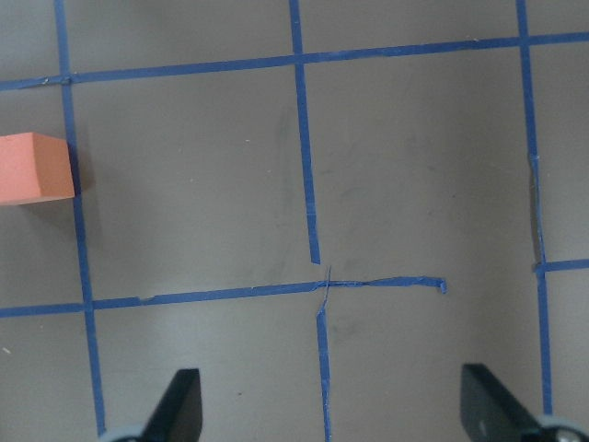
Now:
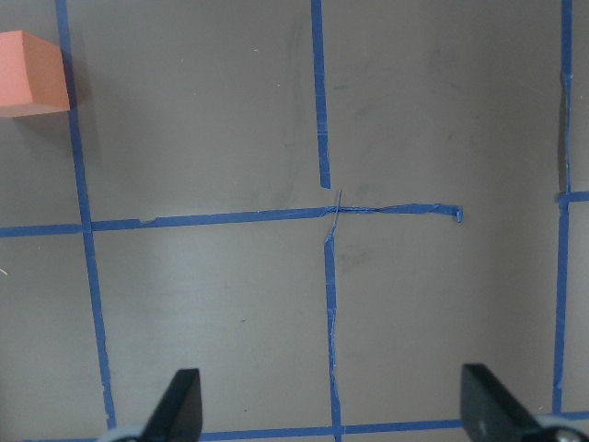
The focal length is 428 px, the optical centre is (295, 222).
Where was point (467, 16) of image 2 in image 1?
[440, 105]
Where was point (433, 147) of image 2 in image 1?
[414, 224]
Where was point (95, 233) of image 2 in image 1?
[96, 311]
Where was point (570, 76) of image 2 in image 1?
[536, 157]
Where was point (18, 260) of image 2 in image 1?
[21, 339]
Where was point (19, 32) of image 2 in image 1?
[30, 134]
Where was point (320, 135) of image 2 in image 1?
[309, 215]
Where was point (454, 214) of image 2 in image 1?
[438, 285]
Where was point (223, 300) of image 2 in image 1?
[219, 374]
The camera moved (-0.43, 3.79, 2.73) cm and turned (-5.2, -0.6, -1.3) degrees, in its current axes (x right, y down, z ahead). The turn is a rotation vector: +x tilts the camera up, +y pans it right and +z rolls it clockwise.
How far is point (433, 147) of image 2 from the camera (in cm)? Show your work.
In image 1: (414, 224)
Lens distortion: small
With the camera's turn undone = (414, 224) rotated by (5.2, 0.6, 1.3) degrees = (420, 188)
Parallax in y = 188 - 147 = 41 px
Pixels from centre = 188 - 222 = -34 px
Depth = (focal length * move down - pixels from centre * move ahead) / parallax = (428 * 3.79 - (-34) * 2.73) / 41 = (1622.12 - (-92.82)) / 41 = 1714.94 / 41 = 41.8 cm
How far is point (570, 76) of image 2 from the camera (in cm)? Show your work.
In image 1: (536, 157)
Lens distortion: small
With the camera's turn undone = (536, 157) rotated by (5.2, 0.6, 1.3) degrees = (548, 122)
Parallax in y = 122 - 76 = 46 px
Pixels from centre = 122 - 222 = -100 px
Depth = (focal length * move down - pixels from centre * move ahead) / parallax = (428 * 3.79 - (-100) * 2.73) / 46 = (1622.12 - (-273)) / 46 = 1895.12 / 46 = 41.2 cm
